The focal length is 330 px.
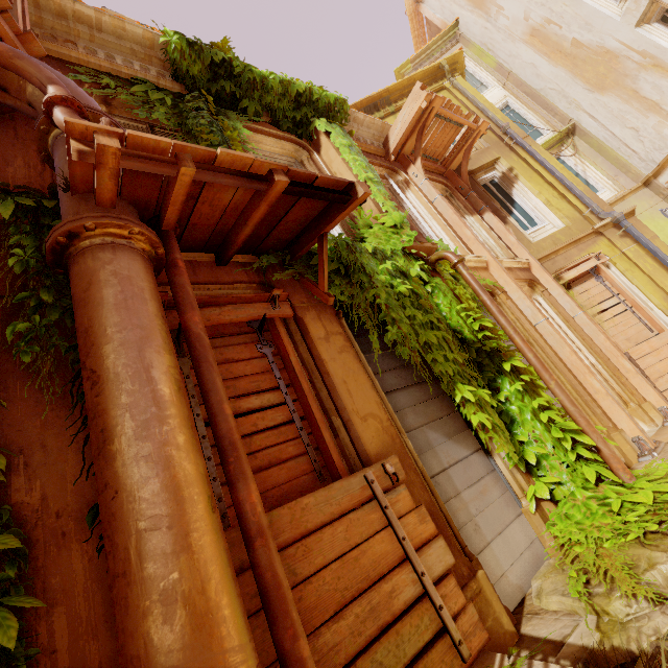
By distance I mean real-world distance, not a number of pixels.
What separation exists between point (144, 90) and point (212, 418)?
19.1 ft

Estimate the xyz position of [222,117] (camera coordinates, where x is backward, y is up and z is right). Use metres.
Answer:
(-5.92, 3.84, -1.97)

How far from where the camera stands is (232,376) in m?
3.34

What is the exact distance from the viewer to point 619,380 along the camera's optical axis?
7.54m

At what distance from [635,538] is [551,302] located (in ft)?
21.5

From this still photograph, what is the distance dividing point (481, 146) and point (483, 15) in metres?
9.19

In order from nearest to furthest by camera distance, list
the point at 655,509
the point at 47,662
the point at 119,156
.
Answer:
1. the point at 47,662
2. the point at 119,156
3. the point at 655,509

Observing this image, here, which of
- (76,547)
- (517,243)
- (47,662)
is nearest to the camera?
(47,662)

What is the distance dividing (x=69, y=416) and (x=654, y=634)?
4139 mm

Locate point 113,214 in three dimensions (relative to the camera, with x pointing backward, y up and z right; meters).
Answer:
(-2.29, 0.82, -1.51)

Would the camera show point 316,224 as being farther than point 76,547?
Yes

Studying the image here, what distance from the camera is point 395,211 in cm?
603

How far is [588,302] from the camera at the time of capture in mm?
8594

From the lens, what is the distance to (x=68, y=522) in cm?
184

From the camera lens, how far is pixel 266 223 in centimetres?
351

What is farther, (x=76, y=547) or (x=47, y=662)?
(x=76, y=547)

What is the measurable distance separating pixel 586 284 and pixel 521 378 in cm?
586

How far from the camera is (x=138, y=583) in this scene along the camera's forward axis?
1.41 meters

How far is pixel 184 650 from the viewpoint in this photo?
4.34ft

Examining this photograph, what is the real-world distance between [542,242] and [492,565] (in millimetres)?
8847

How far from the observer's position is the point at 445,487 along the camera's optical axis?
12.5ft

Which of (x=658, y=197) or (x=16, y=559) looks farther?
(x=658, y=197)

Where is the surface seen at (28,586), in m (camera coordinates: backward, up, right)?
(-1.65, -1.24, -1.51)
